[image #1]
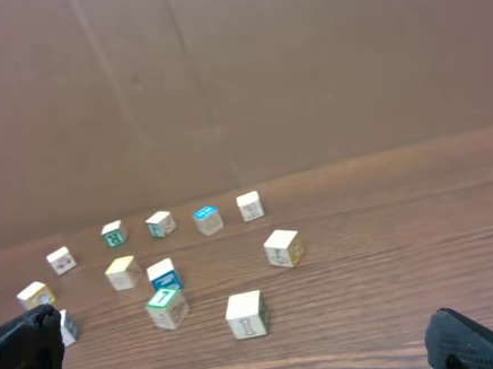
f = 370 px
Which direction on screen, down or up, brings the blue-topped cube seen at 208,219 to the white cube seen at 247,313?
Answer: Down.
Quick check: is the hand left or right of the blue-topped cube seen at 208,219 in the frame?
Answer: Right.
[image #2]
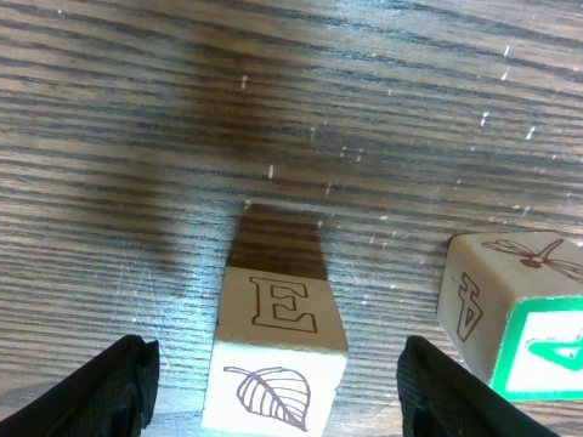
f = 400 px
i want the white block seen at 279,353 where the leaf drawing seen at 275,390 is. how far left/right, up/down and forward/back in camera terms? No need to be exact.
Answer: Left by 0 cm, down by 1 cm, forward by 0 cm.
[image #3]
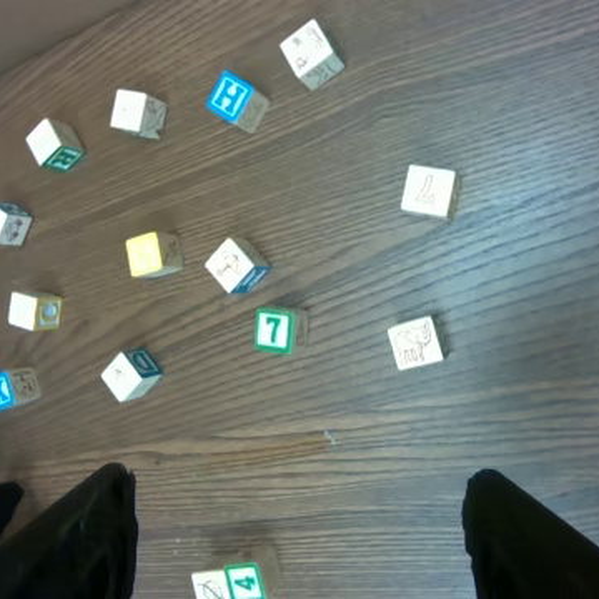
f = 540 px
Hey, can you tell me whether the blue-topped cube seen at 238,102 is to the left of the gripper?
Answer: Yes.
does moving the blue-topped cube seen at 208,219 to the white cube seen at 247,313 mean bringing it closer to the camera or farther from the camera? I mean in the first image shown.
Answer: Closer.
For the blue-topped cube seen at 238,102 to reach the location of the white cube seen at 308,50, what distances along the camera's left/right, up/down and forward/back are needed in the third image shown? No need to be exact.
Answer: Right by 5 cm, up by 3 cm, back by 2 cm.
